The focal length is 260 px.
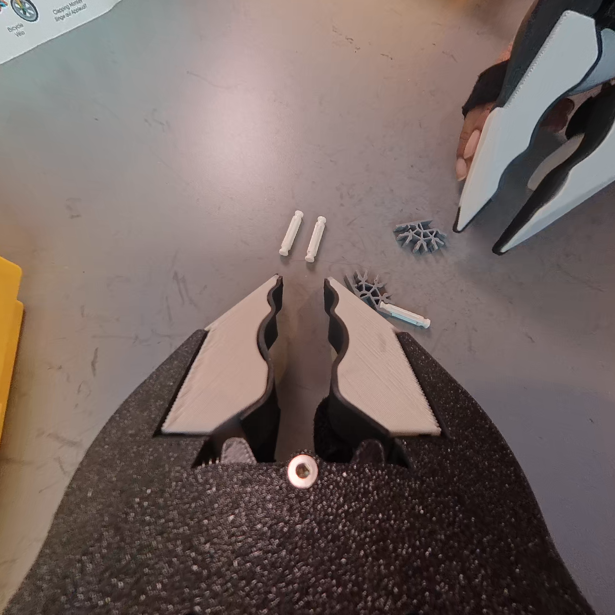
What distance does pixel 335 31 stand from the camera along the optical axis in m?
0.240

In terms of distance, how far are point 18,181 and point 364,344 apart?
0.236m

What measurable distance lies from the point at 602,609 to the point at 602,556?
2.2cm

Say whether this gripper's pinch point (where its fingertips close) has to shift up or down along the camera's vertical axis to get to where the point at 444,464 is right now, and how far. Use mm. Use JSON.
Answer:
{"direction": "down", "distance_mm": 49}

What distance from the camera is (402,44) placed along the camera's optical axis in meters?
0.245

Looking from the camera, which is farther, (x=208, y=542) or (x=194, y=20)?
(x=194, y=20)

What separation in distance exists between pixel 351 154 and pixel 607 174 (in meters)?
0.147

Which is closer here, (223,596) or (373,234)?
(223,596)

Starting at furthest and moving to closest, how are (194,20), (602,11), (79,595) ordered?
(194,20), (602,11), (79,595)

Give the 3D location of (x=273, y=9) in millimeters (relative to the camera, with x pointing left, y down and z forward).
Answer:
(32, -278, 240)

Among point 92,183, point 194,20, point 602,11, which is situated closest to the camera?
point 602,11

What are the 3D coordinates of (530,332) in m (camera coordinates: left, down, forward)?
(-0.148, 0.017, 0.171)

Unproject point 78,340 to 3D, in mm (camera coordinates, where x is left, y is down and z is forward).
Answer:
(125, 18, 141)

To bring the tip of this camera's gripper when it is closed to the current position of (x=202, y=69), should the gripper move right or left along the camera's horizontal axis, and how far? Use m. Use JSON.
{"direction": "left", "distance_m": 0.085}

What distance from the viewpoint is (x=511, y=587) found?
0.039 m

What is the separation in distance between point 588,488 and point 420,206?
0.648ft

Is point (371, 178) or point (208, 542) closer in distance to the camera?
point (208, 542)

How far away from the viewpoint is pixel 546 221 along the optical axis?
0.150 metres

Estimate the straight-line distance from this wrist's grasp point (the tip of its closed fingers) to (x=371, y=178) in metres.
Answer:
0.105

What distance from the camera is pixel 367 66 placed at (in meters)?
0.231

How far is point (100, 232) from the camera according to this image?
16.0 centimetres

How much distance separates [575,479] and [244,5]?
0.438 meters

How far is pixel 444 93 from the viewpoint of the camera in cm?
23.1

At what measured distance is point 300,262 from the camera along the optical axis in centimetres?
16.9

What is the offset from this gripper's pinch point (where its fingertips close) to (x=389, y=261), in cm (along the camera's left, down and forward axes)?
(-5.6, -1.7, 2.3)

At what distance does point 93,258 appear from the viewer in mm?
155

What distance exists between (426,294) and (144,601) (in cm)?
17.6
